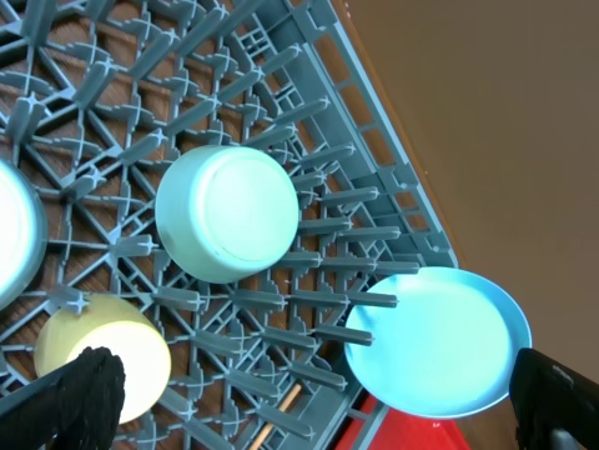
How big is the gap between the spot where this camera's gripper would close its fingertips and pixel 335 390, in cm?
36.0

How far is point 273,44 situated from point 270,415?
0.377 meters

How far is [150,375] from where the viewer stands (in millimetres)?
236

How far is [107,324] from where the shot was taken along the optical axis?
23.2cm

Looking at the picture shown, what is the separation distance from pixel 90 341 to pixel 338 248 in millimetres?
304

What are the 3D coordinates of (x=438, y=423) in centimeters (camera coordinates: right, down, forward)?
(20.9, 29.6, 59.3)

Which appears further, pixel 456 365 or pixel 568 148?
pixel 568 148

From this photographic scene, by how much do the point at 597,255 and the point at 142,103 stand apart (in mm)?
593

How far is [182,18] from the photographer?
379 millimetres

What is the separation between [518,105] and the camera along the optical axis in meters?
0.480

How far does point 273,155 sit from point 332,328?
0.624 feet

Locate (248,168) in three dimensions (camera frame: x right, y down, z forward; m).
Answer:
(-0.039, -0.044, 0.316)

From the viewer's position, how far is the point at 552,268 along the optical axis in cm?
59.0

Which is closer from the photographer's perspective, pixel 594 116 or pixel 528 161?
pixel 594 116

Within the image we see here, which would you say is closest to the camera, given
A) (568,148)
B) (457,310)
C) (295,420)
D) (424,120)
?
(295,420)

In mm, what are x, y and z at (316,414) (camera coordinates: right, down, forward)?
(18, 194, 413)

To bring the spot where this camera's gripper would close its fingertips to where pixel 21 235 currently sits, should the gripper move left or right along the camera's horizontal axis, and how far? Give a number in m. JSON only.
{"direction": "left", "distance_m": 0.144}

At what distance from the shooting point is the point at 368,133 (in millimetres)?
438

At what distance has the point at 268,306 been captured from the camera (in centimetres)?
35.5

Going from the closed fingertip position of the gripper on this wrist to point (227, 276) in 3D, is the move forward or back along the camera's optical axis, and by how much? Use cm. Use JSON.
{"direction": "forward", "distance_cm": 22.7}

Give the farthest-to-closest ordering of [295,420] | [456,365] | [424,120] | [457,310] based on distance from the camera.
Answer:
[424,120] → [457,310] → [456,365] → [295,420]

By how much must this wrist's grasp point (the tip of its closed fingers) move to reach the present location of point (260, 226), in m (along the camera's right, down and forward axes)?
(-0.033, -0.033, 0.221)

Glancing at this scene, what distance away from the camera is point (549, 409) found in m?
0.077

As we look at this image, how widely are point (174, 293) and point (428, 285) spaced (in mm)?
284

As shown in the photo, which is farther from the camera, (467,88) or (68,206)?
(467,88)

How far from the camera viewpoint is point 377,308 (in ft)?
1.487

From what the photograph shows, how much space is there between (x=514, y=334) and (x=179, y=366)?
320 mm
